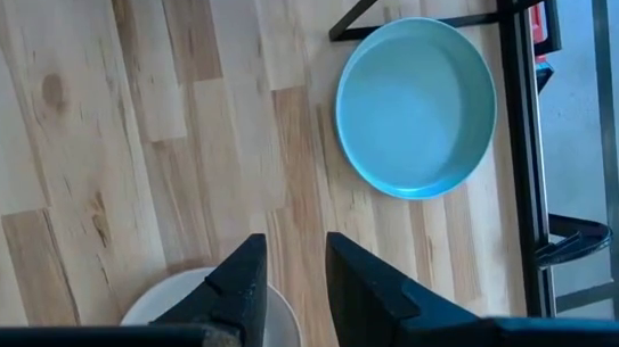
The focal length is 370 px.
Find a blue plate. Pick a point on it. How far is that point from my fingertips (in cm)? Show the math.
Where the fingertips would meet: at (299, 249), depth ~ 10.9 cm
Blue plate: at (417, 100), depth ~ 40.1 cm
Ahead = object depth - fingertip depth = 40.1 - 10.9 = 29.2 cm
Right of the fingertips ~ 15.7 cm
Down from the fingertips ~ -11.2 cm
Total distance = sqrt(ahead**2 + right**2 + down**2) = sqrt(29.2**2 + 15.7**2 + (-11.2)**2) = 35.0 cm
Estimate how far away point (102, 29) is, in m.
0.333
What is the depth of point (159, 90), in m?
0.348
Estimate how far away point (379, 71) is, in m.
0.389
